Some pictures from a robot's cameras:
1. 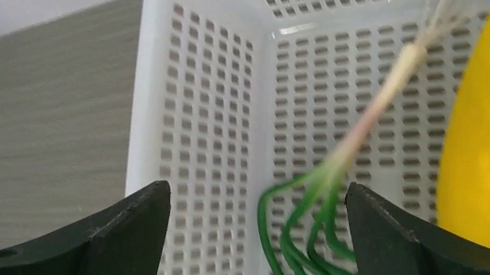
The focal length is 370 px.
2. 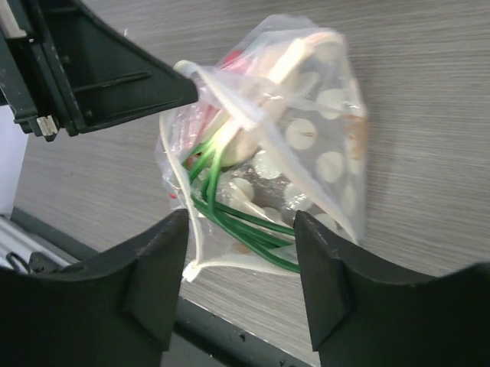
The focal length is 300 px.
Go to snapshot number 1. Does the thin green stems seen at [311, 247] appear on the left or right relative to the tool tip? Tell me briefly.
Right.
